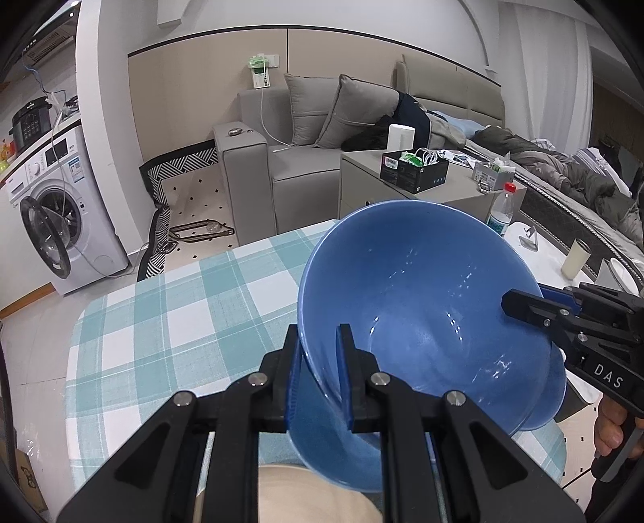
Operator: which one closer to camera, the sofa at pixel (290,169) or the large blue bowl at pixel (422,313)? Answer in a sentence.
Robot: Looking at the sofa at pixel (290,169) and the large blue bowl at pixel (422,313), the camera sits closer to the large blue bowl.
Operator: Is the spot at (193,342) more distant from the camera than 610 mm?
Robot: No.
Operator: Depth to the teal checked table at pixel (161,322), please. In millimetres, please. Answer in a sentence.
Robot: The z-distance from the camera to the teal checked table at pixel (161,322) is 340 mm.
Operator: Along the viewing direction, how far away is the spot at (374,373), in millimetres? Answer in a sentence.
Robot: The spot at (374,373) lies at roughly 81 mm from the camera.
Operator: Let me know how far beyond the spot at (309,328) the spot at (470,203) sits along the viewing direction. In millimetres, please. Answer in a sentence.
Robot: From the camera, the spot at (470,203) is more distant than the spot at (309,328) by 484 mm.
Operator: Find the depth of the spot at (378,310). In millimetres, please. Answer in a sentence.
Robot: The range from the camera to the spot at (378,310) is 181 mm.
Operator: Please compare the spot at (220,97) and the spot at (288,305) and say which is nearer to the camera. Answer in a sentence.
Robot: Checking the spot at (220,97) against the spot at (288,305), the one with less depth is the spot at (288,305).
